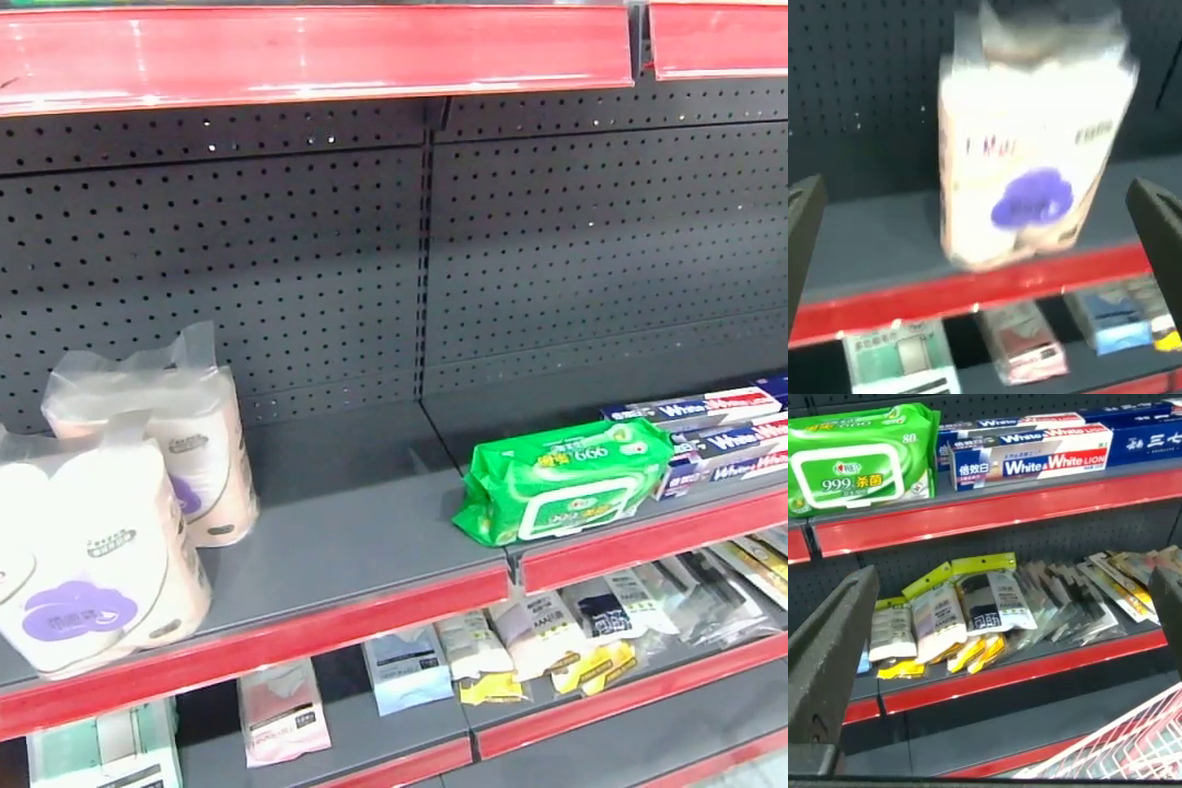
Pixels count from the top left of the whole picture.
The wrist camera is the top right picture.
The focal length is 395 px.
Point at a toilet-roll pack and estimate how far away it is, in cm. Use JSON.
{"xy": [1033, 164], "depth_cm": 31.8}
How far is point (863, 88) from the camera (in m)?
0.557
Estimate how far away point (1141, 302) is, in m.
0.798
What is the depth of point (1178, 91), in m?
0.693
